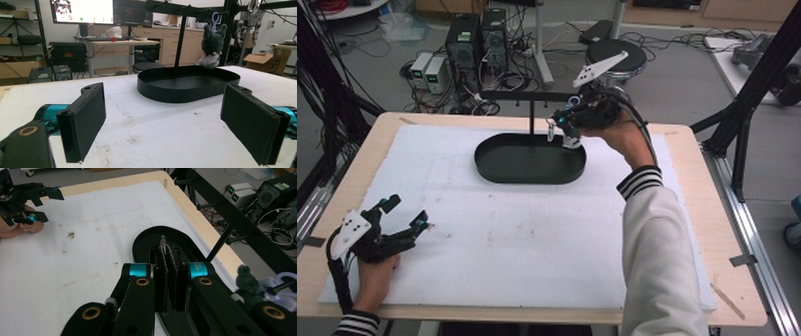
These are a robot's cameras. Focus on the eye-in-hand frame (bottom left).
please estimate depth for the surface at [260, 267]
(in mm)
~1144 millimeters

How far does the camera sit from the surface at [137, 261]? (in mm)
~367 millimeters

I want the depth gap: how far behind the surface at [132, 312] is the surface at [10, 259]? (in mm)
~307 millimeters

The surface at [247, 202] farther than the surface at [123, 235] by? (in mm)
~1013 millimeters

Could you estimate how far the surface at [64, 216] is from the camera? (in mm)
~447 millimeters

